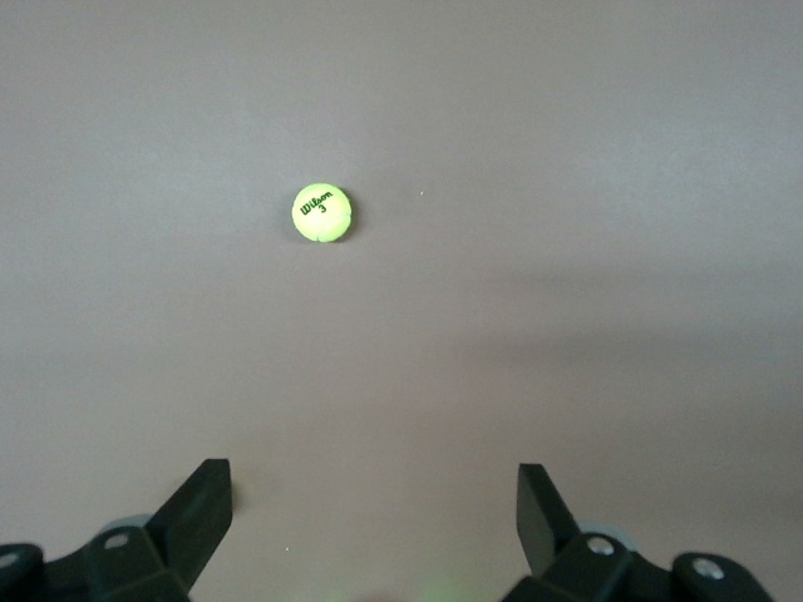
Give the lateral move that would center the gripper on the ball at pixel column 321, row 207.
(1) left: 85 mm
(2) right: 85 mm
Answer: (1)
How far to go forward till I'm level with the ball at pixel column 321, row 207?
(1) 645 mm
(2) 400 mm
Answer: (2)
As viewed from the wrist camera, by how much is the ball at pixel column 321, row 207 above or below the gripper's line?
(1) down: 140 mm
(2) up: 140 mm
Answer: (2)
